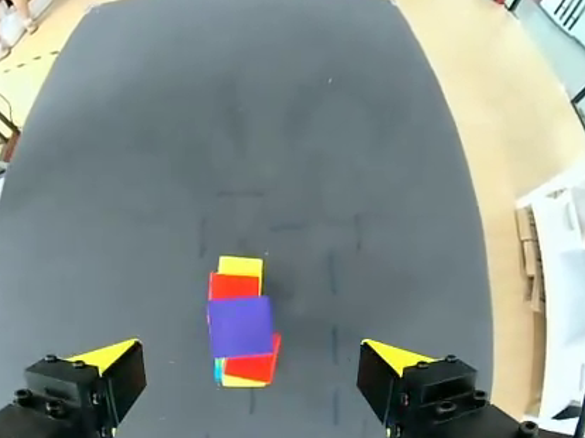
The real width of the purple cube seen at 239,321 is roughly 35 mm.
The purple cube seen at 239,321 appears at a camera distance of 161 mm.
